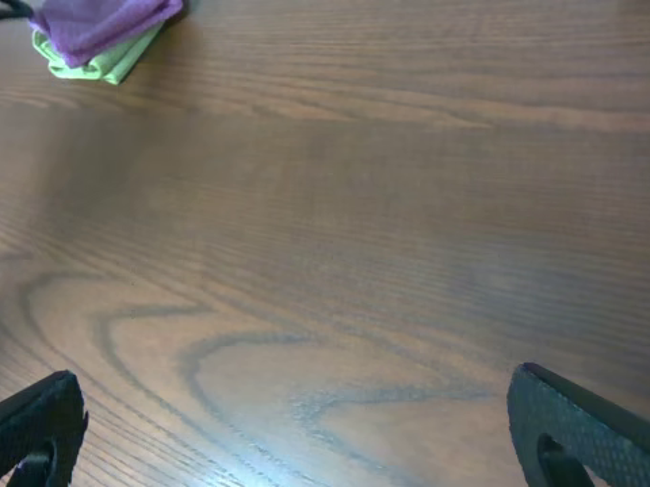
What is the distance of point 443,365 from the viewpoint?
0.869 ft

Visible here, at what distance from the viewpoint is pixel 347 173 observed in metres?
0.341

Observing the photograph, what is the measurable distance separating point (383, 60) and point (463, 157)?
12.3 cm

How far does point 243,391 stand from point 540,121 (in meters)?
0.274

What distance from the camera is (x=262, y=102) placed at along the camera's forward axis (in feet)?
1.316

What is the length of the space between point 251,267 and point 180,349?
0.264 feet

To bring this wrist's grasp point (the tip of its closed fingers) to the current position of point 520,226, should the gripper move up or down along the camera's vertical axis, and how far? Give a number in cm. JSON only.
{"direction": "up", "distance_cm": 4.5}

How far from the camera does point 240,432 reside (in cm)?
28.1

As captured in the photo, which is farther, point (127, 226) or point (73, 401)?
point (127, 226)

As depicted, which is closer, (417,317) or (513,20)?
(417,317)

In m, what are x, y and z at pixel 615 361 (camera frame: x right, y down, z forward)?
(0.151, 0.062, 0.243)

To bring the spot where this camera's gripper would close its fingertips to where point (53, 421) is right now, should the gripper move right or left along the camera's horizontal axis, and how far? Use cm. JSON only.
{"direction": "left", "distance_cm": 4.5}

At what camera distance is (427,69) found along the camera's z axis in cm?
36.0

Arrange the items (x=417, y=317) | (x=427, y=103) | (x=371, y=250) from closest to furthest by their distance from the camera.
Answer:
(x=417, y=317) < (x=371, y=250) < (x=427, y=103)

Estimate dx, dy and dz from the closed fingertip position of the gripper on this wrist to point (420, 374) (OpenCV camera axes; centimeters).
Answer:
(6.5, 4.3, 17.2)

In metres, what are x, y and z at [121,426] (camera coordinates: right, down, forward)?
(-0.148, 0.133, 0.306)

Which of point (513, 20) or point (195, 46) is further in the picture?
point (195, 46)

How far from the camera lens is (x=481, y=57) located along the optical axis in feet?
1.147

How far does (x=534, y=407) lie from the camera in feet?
0.279

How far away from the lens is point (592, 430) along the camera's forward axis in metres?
0.071

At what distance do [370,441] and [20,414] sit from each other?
218 millimetres

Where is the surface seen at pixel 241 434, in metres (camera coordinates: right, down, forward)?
(-0.054, 0.124, 0.280)

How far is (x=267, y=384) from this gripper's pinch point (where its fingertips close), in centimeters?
20.6

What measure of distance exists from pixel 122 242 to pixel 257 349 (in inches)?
6.78

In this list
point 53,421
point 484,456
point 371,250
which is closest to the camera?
point 53,421

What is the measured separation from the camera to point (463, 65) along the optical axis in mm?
351

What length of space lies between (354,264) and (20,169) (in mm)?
417
